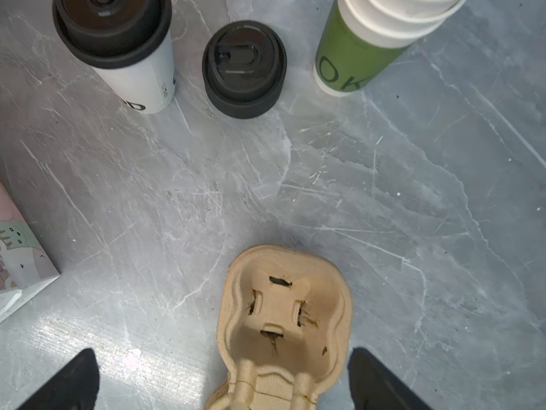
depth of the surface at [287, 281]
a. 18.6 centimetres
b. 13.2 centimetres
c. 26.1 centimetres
c
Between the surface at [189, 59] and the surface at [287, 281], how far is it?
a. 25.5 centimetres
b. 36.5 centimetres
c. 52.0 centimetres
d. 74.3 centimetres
a
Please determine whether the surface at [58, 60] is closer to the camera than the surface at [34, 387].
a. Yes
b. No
b
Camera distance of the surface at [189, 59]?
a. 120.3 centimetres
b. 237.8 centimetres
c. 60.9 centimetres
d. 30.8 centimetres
d
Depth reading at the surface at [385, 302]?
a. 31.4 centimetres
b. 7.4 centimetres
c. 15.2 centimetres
a
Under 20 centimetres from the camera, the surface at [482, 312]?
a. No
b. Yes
a
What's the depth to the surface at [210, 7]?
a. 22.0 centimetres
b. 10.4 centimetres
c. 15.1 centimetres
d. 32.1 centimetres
d
